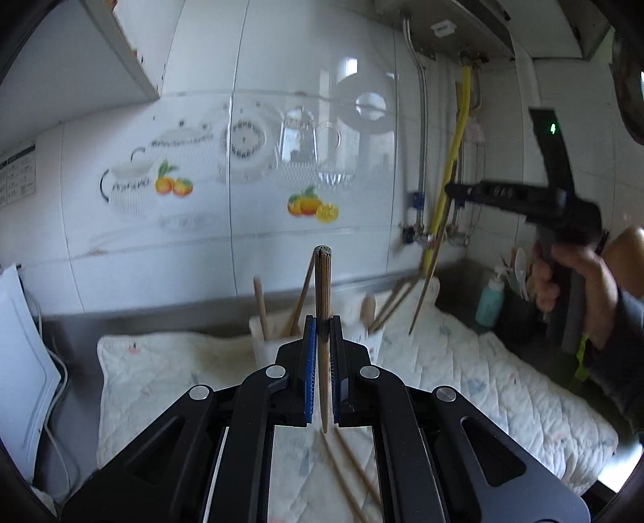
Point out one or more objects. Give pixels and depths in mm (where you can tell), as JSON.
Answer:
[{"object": "worktop", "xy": [73, 334]}, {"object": "wooden chopstick", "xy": [323, 306], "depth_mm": 124}, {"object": "quilted cloth", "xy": [483, 362], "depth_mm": 396}, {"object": "white utensil holder", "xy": [266, 342], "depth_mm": 271}]

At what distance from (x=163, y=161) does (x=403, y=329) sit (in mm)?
585

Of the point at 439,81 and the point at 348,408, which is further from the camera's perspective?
the point at 439,81

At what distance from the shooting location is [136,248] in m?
0.326

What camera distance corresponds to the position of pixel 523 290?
0.470 metres

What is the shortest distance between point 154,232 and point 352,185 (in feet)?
1.208

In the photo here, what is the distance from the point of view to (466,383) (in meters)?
0.354

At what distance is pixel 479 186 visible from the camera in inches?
7.21

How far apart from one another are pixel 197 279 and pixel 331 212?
0.895 ft

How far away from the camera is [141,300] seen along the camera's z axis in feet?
1.154

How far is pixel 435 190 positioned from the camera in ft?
1.822

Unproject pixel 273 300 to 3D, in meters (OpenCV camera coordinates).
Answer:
(-0.093, 0.073, 0.440)

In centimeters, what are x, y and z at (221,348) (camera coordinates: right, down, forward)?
(-18.4, 15.8, 39.6)

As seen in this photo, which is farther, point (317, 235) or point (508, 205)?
point (317, 235)

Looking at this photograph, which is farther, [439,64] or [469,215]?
[469,215]

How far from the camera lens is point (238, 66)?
302 millimetres

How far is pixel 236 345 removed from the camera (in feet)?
1.323

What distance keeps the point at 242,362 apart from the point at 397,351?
30.3 centimetres
